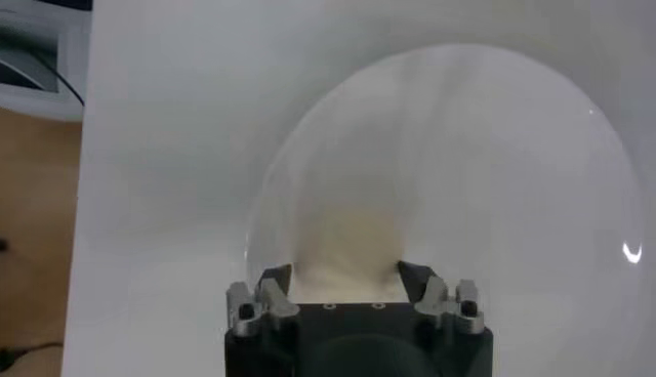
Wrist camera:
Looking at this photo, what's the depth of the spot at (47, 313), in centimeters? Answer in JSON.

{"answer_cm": 90.4}

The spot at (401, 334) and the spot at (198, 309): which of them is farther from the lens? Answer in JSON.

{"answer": "spot at (198, 309)"}

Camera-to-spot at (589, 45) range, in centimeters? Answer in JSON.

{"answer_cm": 26.9}

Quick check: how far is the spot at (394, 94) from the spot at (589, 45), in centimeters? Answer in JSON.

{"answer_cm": 17.6}

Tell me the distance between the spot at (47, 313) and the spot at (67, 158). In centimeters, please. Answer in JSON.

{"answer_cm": 42.9}

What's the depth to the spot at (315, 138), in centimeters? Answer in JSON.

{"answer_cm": 22.8}

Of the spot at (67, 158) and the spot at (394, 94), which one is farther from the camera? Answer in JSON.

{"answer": "spot at (67, 158)"}

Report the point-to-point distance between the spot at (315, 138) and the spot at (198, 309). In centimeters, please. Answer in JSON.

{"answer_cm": 15.0}

